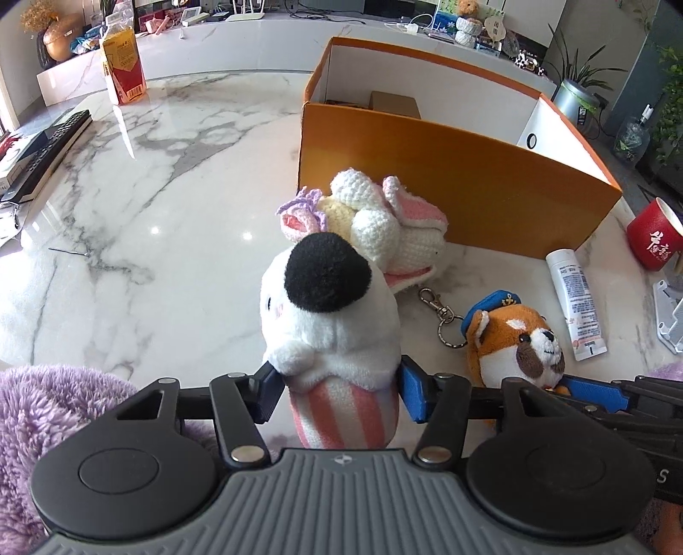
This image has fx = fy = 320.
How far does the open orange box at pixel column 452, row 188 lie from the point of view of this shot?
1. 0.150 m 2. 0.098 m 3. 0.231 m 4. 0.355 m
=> 3
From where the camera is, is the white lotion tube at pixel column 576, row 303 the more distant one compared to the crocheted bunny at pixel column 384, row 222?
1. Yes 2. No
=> 1
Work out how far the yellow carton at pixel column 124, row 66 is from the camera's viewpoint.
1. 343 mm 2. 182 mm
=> 1
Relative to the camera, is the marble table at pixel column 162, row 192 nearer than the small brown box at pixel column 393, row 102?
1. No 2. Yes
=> 2
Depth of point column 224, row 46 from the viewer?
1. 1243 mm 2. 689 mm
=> 1
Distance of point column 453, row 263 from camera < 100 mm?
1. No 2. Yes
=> 1
